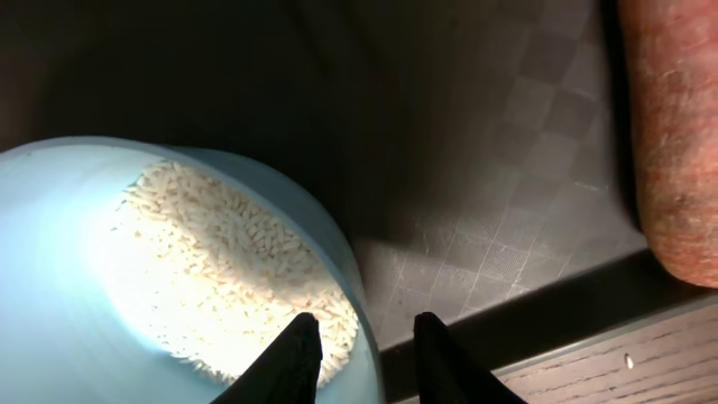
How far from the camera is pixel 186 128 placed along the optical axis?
4.63 inches

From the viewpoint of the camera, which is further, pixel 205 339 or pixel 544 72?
pixel 205 339

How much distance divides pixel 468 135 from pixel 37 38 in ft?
0.452

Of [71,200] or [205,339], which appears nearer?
[71,200]

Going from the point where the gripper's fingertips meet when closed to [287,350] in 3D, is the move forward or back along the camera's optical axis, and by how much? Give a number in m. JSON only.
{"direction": "back", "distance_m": 0.021}

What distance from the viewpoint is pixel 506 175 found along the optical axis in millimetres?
110

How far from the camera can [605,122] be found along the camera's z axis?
0.102 meters

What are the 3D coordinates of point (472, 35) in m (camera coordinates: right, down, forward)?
(0.030, -0.046, 0.099)

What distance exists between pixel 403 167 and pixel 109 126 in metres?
0.099

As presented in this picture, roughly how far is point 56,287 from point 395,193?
0.108 m

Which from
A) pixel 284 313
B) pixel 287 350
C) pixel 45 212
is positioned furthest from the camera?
pixel 284 313

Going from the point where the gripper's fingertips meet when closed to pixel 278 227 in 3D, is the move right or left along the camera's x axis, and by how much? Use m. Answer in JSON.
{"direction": "left", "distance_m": 0.025}

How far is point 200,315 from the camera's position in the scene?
0.125 meters

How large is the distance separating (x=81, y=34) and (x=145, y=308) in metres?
0.090

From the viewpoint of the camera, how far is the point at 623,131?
10.2 centimetres

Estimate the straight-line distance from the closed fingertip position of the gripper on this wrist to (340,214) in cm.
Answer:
4.0

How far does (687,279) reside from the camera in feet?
0.313

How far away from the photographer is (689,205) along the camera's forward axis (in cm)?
8.6

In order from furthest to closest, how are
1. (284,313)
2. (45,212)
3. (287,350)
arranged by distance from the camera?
(284,313)
(45,212)
(287,350)

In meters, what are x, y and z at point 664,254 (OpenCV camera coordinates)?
(0.081, 0.014, 0.096)

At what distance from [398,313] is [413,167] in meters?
0.053

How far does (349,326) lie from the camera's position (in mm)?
123

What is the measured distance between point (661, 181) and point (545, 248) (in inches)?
1.46

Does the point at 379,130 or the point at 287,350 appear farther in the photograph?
the point at 379,130

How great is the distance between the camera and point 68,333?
0.113m

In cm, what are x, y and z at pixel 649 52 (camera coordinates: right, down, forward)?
(6.6, -3.5, 8.3)

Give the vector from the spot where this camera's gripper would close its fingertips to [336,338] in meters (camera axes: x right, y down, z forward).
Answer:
(-0.008, 0.012, 0.028)
